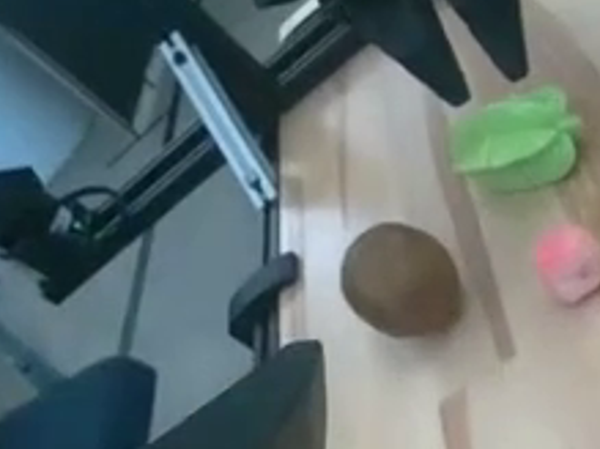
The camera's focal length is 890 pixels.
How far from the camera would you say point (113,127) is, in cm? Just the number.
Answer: 397.4
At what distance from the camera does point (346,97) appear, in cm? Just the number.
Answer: 66.4
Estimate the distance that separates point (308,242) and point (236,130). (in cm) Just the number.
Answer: 13.4
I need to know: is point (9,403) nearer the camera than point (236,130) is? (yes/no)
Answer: No.
